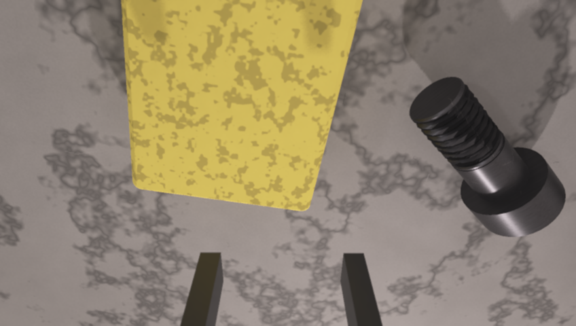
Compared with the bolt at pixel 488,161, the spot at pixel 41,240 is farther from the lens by 56 mm.
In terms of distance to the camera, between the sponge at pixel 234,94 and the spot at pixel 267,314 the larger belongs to the spot at pixel 267,314.
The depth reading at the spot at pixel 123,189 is 164 mm.
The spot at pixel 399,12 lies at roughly 125 mm from the camera.
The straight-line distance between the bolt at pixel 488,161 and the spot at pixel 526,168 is 20 mm.
